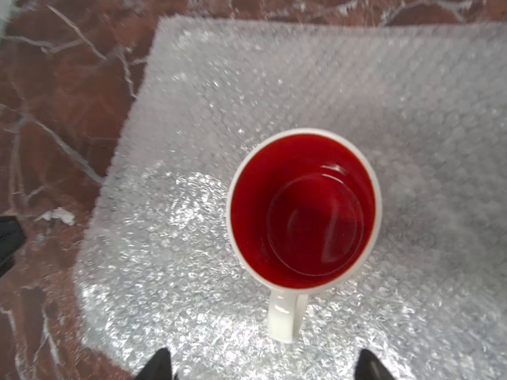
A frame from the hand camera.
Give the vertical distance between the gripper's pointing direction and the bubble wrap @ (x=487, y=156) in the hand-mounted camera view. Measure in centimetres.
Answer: You need 1.5 centimeters up.
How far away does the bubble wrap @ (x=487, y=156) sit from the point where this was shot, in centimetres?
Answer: I'd say 21.3 centimeters.
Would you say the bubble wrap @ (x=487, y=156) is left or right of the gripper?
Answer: It's right for the bubble wrap @ (x=487, y=156).
